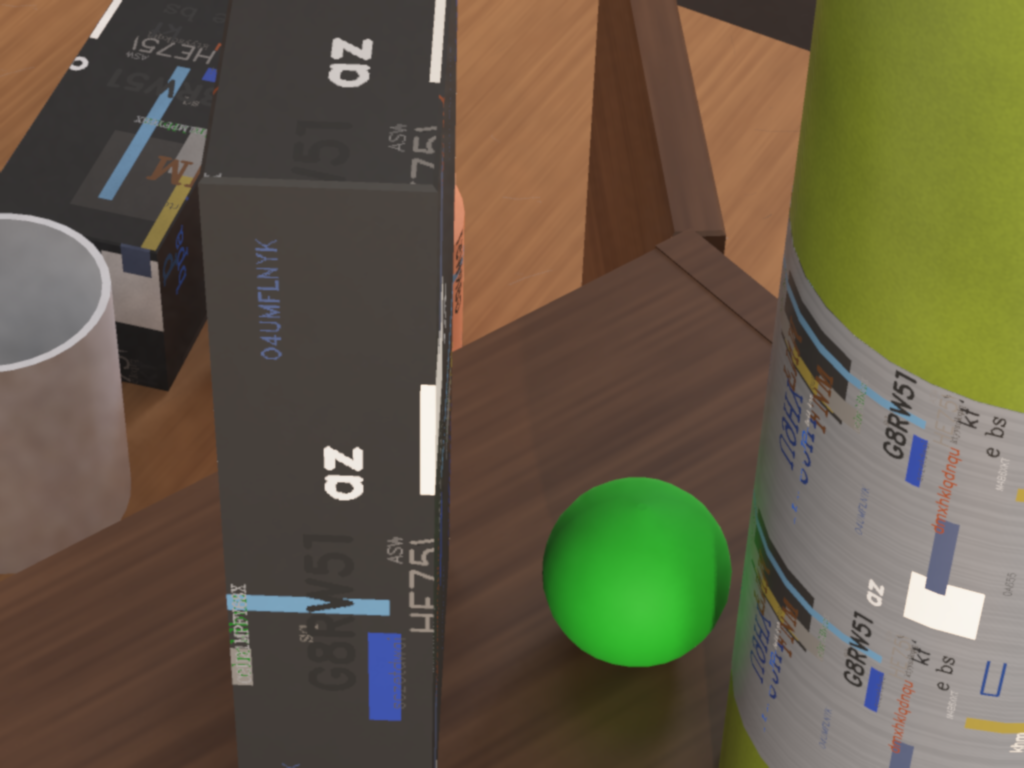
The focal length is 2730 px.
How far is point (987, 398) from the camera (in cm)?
41.9
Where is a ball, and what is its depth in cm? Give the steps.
Pixel: (636, 572)
Endpoints: (552, 530), (720, 614)
Span in the image = sqrt((720 - 552)^2 + (614 - 530)^2) = 188 px
Real span: about 3.9 cm
Depth = focal length * real span / span in the image = 2730 * 3.9 / 188 = 56.6 cm
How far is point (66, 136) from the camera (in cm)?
105.6
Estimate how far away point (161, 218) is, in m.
1.023
